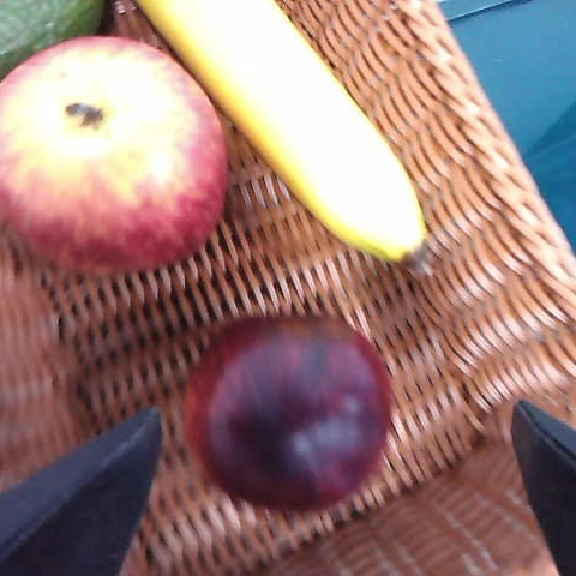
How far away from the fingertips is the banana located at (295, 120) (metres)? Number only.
0.109
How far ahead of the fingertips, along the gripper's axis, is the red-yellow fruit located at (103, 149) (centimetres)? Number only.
4.6
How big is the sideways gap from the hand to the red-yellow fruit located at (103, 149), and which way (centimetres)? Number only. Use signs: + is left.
6.4
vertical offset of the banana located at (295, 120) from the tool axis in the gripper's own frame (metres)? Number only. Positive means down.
-0.060
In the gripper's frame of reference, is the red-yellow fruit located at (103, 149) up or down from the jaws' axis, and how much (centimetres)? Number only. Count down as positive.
-5.5
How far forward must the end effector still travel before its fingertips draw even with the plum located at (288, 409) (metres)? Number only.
0.018
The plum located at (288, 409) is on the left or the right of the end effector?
left
